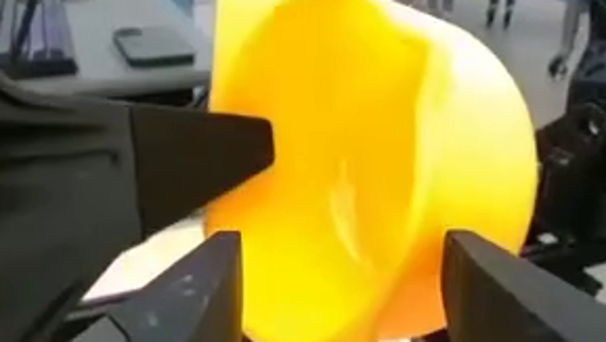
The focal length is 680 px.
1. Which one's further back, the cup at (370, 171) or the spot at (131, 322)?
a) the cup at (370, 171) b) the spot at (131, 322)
a
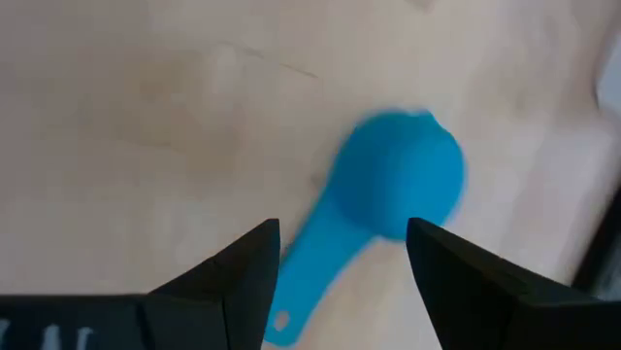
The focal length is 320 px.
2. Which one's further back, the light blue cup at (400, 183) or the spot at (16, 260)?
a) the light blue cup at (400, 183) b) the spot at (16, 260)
a
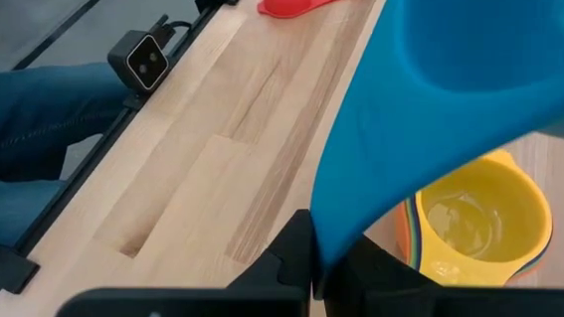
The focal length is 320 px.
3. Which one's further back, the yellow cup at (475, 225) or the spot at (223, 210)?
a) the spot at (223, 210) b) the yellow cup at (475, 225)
a
